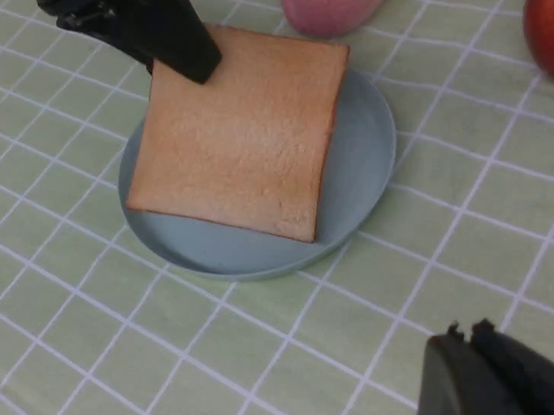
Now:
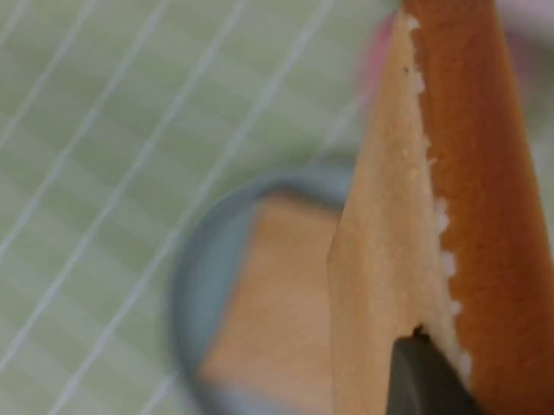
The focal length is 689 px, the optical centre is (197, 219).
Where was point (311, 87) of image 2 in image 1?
[267, 19]
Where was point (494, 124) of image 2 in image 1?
moved
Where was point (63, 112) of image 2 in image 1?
[74, 64]
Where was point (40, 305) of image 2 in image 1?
[45, 185]
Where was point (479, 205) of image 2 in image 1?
moved
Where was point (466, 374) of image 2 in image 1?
on the gripper
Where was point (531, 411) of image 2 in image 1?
on the gripper
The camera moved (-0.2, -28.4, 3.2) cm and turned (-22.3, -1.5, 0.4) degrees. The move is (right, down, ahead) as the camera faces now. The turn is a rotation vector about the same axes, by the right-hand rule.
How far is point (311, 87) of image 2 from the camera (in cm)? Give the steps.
In image 1: (267, 19)
Lens distortion: small
With the camera's turn undone = (267, 19) rotated by (22.3, 1.5, -0.4) degrees = (301, -331)
Parallax in y = -331 - 87 = -418 px
Pixels from centre = -331 - 219 = -550 px
Depth = (focal length * move down - pixels from centre * move ahead) / parallax = (689 * (-28.4) - (-550) * 3.2) / (-418) = (-19567.6 - (-1760)) / (-418) = -17807.6 / (-418) = 42.6 cm
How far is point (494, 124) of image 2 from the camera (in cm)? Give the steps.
In image 1: it moved, so can't triangulate
Depth by eye ~ 12.0 cm
